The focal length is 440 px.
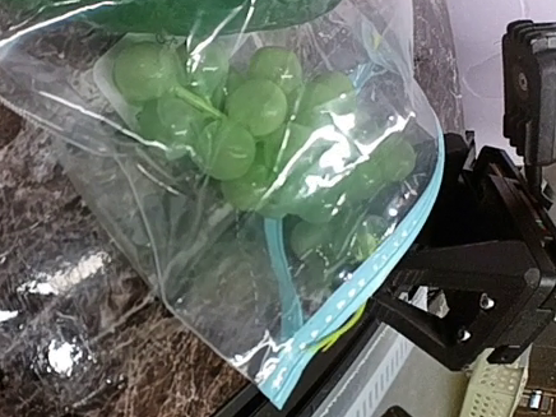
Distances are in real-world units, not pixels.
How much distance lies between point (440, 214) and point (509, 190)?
0.05 metres

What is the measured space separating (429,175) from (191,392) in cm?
11.8

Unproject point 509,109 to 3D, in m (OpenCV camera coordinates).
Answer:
(0.104, -0.043, 0.174)

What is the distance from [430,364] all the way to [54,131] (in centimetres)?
46.4

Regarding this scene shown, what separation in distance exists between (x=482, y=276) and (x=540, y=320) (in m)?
0.04

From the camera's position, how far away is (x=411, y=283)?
165 mm

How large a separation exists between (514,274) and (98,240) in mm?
145

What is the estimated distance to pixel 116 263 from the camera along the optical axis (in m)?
0.13

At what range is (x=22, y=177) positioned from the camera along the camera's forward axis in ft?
0.33

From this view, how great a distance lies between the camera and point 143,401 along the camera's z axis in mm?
134

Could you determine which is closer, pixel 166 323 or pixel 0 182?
pixel 0 182

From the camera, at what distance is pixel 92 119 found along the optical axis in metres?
0.11

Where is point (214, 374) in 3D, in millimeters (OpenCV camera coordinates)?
(-24, 66, 164)

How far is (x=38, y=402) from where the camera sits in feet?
0.33

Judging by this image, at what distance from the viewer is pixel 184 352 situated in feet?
0.49

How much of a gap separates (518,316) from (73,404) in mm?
166

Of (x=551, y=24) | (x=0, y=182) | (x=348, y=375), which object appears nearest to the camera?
(x=0, y=182)

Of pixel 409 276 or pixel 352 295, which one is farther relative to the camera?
pixel 409 276

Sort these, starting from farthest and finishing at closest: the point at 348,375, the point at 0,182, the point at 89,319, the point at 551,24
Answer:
the point at 348,375 > the point at 551,24 > the point at 89,319 > the point at 0,182

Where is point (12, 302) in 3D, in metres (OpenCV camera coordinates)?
(-0.068, 0.025, 0.097)

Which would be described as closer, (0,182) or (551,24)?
(0,182)

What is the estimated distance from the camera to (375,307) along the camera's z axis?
0.581 ft

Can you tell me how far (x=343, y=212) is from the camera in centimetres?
13.9
